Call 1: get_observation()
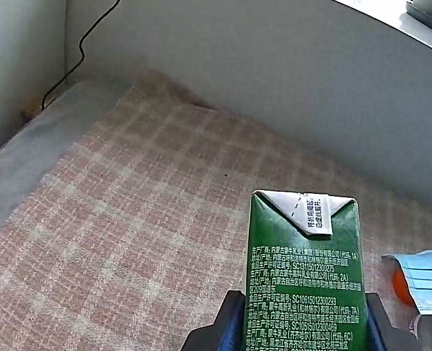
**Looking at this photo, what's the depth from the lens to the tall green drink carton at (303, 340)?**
roughly 88 mm

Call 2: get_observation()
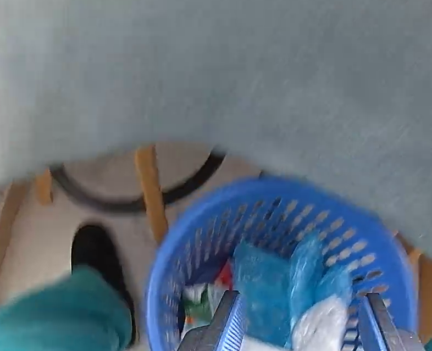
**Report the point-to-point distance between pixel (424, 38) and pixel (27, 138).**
roughly 223 mm

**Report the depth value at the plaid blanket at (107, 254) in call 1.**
roughly 255 mm

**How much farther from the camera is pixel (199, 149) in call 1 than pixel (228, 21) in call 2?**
248 mm

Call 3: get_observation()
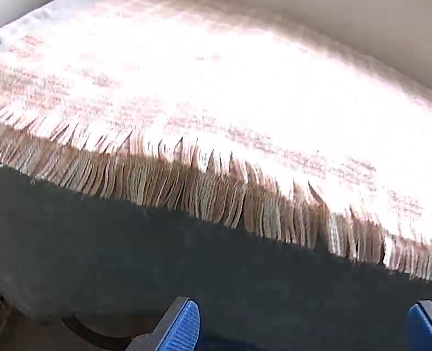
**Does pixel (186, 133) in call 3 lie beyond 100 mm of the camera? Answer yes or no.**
yes

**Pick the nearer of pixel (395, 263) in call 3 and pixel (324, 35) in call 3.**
pixel (395, 263) in call 3

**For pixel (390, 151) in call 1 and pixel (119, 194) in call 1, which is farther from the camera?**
pixel (390, 151) in call 1

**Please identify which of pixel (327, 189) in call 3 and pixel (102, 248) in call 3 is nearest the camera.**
pixel (327, 189) in call 3

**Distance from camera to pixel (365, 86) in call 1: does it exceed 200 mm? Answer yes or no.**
yes

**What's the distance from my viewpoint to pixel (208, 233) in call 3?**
roughly 204 mm

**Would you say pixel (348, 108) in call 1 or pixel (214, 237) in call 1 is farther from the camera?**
pixel (348, 108) in call 1

